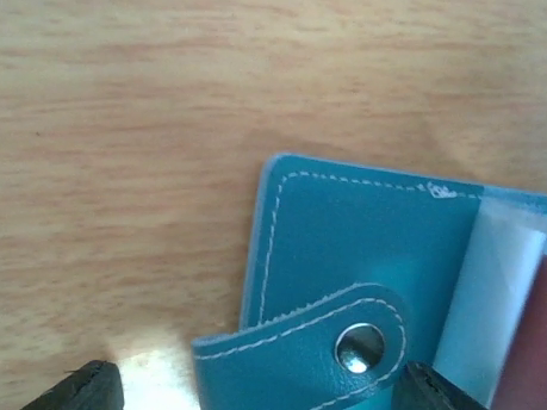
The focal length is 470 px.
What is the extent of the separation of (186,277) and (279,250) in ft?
0.067

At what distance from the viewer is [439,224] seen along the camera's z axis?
0.111 meters

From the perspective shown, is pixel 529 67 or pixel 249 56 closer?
pixel 249 56

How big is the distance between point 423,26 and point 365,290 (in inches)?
2.41

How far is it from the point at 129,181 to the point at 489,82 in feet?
0.287

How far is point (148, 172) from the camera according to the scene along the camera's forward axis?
0.091 m

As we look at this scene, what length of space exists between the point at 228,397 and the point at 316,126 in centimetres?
5.8

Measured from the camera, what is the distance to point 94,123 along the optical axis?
86 millimetres

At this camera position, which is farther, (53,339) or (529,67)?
(529,67)

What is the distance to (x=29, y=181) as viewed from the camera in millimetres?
84

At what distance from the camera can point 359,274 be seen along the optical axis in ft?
0.349

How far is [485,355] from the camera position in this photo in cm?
10.2

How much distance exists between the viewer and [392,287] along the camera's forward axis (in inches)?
4.31

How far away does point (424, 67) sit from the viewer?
0.108 m

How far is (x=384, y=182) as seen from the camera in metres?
0.105

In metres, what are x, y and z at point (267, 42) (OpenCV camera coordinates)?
(-0.001, -0.033, 0.095)

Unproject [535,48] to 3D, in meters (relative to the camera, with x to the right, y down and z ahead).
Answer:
(0.064, -0.038, 0.118)

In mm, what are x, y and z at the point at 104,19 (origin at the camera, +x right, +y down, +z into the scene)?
(-31, -33, 84)

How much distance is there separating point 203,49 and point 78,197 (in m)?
0.037

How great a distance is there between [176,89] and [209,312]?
1.84 inches

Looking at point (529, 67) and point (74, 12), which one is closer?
point (74, 12)
